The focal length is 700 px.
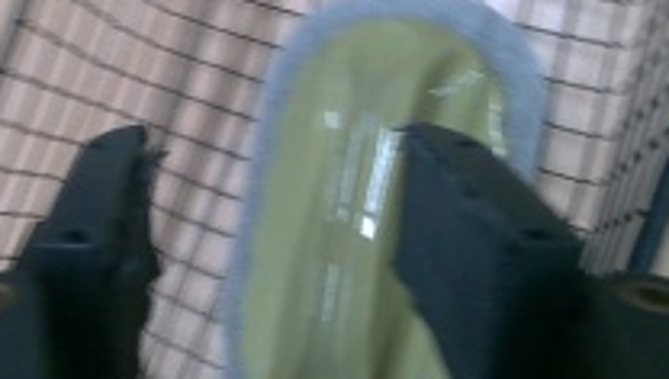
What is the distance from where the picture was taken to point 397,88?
0.581 feet

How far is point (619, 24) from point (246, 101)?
0.367ft

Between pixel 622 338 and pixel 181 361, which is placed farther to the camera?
pixel 181 361

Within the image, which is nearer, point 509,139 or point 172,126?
point 509,139

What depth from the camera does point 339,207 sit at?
6.78 inches

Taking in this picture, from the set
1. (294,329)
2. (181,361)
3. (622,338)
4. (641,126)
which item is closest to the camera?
(622,338)

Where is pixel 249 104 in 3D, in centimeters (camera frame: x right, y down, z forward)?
(-2.9, -2.9, 23.2)

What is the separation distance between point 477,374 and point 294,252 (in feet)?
0.308

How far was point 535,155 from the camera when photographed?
190 mm

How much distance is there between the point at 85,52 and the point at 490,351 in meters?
0.204

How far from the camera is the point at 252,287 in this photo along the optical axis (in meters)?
0.184

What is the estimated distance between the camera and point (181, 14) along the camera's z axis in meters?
0.239

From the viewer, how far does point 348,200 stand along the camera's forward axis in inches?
6.78

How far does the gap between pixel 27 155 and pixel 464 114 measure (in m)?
0.158

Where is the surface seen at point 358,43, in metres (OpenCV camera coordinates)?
(0.006, -0.039, 0.189)

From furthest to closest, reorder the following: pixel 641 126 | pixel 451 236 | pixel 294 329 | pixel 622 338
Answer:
pixel 641 126
pixel 294 329
pixel 451 236
pixel 622 338

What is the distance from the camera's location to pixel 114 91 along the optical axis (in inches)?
9.46

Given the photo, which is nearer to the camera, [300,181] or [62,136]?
[300,181]

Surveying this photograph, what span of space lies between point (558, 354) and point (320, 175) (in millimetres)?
98

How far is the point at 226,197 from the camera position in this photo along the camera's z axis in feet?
0.754

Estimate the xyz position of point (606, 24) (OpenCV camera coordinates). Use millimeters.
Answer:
(75, -47, 211)

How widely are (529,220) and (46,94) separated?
21.0cm

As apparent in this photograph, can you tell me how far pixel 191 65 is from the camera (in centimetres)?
23.7
